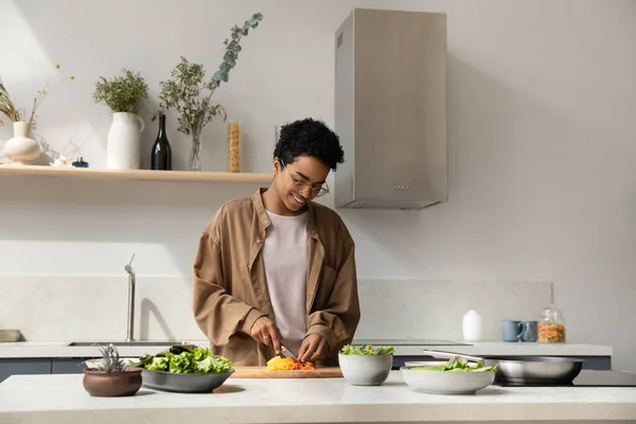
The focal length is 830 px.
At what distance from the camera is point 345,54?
395 centimetres

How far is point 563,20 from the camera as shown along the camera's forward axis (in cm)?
443

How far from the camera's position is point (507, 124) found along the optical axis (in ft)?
14.2

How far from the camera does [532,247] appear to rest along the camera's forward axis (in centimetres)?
429

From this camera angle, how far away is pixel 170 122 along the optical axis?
3994 mm

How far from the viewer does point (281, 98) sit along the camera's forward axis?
4.11 metres

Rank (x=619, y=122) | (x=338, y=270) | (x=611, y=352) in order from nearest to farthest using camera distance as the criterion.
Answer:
(x=338, y=270) < (x=611, y=352) < (x=619, y=122)

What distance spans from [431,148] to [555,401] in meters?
2.22

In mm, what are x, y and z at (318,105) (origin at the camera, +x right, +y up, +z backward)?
(3, 535, -4148)

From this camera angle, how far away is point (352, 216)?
13.5ft

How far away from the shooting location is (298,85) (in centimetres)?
414

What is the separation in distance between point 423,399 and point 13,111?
277 centimetres

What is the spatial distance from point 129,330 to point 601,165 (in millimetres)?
2570

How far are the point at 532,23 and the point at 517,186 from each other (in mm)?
878

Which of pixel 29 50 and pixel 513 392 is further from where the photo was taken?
pixel 29 50

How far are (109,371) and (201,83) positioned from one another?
2.48 m

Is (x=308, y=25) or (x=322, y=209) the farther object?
(x=308, y=25)

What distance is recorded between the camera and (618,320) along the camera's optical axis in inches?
171

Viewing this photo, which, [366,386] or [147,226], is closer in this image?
[366,386]

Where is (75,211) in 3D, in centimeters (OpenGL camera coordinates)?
(-115, 0, -390)

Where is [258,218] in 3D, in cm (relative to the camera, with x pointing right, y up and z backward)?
(-21, -2, -290)

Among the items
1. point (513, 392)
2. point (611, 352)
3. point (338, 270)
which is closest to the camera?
point (513, 392)

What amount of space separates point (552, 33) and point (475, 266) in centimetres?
133
